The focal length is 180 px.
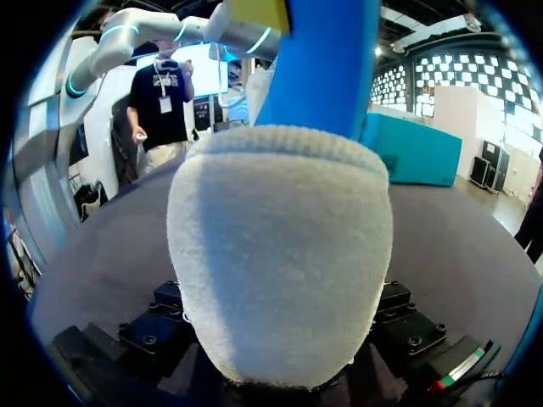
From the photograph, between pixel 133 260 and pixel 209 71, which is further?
pixel 209 71

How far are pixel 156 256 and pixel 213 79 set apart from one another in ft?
6.249

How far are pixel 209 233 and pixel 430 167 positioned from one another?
0.464 m

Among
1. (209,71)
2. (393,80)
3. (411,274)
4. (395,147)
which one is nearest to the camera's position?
(411,274)

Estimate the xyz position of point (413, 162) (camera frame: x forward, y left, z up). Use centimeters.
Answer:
(30.5, -28.3, 10.0)

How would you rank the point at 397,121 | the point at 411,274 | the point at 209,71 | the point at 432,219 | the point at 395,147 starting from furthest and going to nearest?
the point at 209,71, the point at 395,147, the point at 397,121, the point at 432,219, the point at 411,274

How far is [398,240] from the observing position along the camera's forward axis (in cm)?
17.9

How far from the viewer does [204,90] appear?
4.571 ft

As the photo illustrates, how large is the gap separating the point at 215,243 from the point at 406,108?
707.2 cm

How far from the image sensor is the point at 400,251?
16.3cm

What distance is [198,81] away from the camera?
1.329 m

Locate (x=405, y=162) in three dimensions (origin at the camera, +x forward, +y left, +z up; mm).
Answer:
(307, -258, 98)

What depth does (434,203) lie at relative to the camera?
9.95 inches

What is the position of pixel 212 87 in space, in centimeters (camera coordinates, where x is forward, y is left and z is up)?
(140.7, 72.0, 122.5)

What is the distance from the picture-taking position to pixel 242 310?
3.9cm

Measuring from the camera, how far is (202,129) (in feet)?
12.118

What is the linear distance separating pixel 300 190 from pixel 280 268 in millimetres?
18

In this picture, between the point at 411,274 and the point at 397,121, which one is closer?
the point at 411,274

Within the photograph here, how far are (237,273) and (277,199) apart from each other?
0.063 ft

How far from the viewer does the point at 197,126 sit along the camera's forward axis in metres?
3.653

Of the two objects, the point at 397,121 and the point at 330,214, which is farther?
the point at 397,121

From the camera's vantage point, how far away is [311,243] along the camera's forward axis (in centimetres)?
3.8

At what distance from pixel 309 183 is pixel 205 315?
4.6 centimetres
